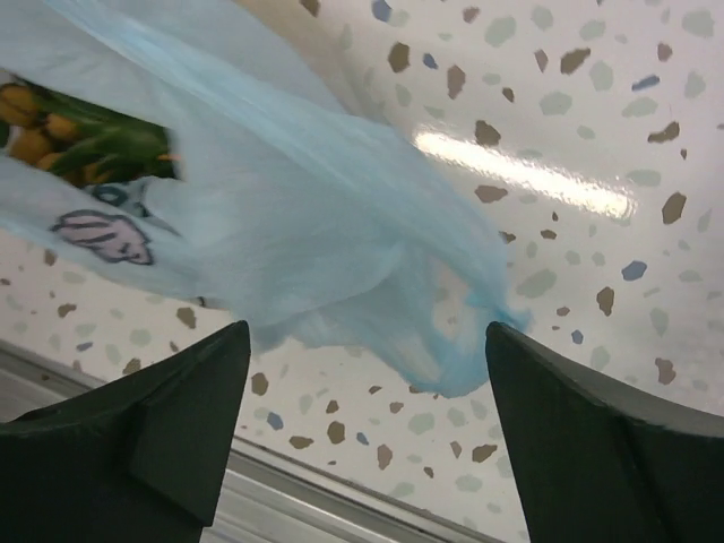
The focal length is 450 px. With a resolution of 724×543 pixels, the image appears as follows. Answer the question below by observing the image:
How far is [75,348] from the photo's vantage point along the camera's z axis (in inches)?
14.52

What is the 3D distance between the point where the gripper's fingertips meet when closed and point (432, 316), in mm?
169

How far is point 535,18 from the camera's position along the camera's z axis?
0.911 feet

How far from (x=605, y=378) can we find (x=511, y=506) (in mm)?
284

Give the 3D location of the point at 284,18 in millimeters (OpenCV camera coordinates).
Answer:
(-59, -178, 302)

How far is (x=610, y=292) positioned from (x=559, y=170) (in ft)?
0.290

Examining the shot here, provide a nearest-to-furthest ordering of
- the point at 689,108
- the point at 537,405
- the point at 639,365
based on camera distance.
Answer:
the point at 537,405 → the point at 689,108 → the point at 639,365

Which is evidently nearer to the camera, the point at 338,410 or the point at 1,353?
the point at 338,410

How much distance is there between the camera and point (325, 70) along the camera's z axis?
30.3 cm

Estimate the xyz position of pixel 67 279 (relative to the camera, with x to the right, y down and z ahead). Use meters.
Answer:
(-0.248, 0.001, 0.360)

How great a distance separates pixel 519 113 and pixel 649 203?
10.1 cm

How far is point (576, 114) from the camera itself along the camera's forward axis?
0.926ft

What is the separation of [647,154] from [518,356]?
0.235 metres

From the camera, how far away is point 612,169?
0.284 m

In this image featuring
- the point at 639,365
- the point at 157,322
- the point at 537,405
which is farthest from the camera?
the point at 157,322

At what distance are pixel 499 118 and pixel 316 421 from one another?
255 millimetres

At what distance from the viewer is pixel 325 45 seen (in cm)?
30.0

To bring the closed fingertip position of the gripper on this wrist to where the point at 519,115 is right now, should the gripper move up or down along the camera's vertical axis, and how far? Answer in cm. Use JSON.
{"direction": "up", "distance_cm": 12.4}

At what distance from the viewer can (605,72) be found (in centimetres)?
27.6

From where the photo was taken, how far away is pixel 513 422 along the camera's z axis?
0.121 m

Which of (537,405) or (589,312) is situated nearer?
(537,405)

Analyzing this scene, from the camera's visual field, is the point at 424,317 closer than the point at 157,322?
Yes

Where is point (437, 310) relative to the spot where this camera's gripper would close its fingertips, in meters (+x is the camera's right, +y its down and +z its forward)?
(0.048, 0.005, 0.163)

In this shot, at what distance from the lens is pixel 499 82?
28.7cm

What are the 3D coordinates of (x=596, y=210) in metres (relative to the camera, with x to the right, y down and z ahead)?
(0.148, -0.044, 0.289)

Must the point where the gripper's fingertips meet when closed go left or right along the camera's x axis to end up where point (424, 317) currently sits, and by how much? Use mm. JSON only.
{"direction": "right", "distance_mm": 39}

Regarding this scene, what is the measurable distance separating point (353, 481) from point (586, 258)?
238mm
